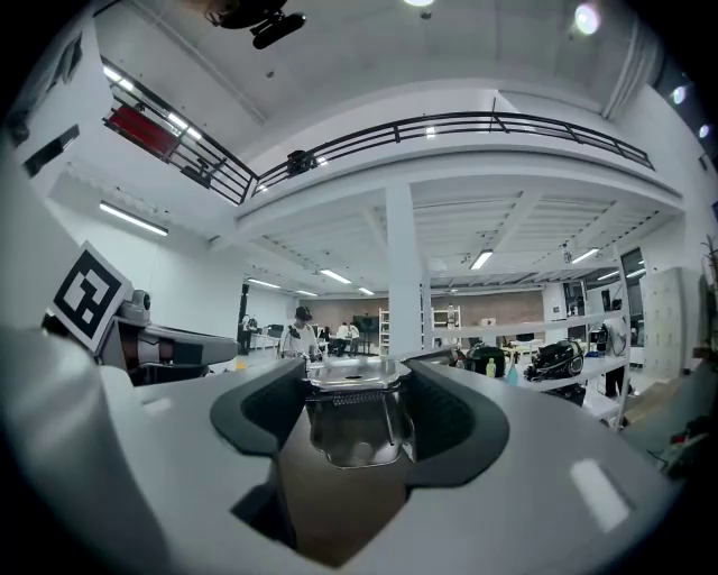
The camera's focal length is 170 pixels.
(1) How far does the surface at [269, 190] sit from the surface at [332, 212] in feet? Number only.
Solution: 2.8
(2) How far does the surface at [273, 226] sit from the surface at [320, 204] in feet? Number only.
Solution: 2.4
(3) How far does the surface at [462, 227] sit from the surface at [442, 202] in feet? Number only.
Solution: 2.2
(4) what depth is the surface at [470, 315] at
Measure in feet. Number only.
Solution: 14.1
(5) Where along the depth axis is the surface at [269, 190], counting from the camera in feet? Number only.
Solution: 5.5
(6) Which is closer: the surface at [320, 204], the surface at [273, 226]?
Solution: surface at [320, 204]
